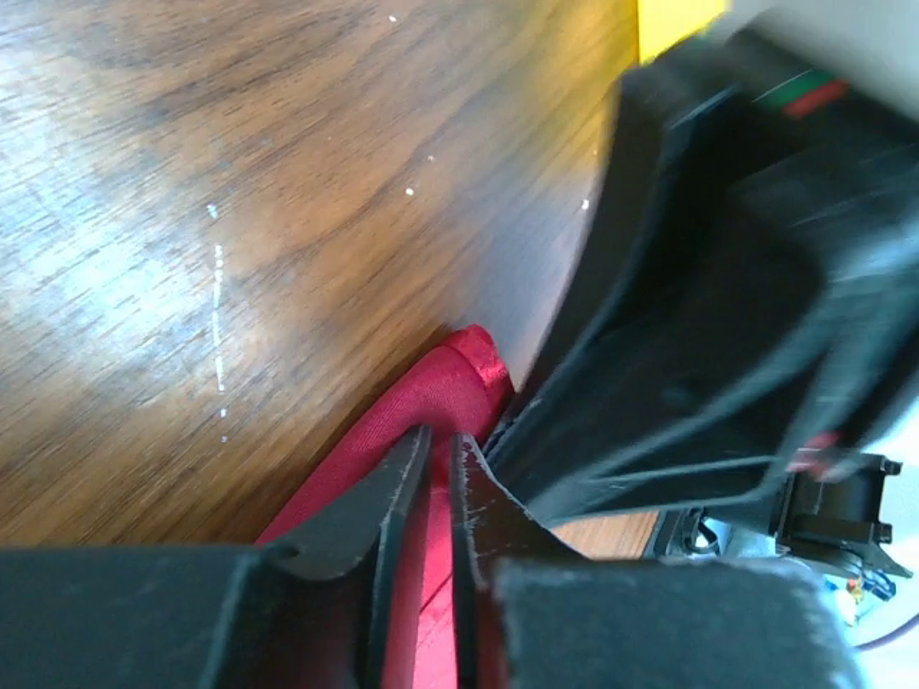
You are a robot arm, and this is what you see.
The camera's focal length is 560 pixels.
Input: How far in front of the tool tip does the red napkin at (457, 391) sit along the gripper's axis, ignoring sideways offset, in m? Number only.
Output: 0.01
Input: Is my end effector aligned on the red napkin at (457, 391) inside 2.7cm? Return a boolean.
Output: true
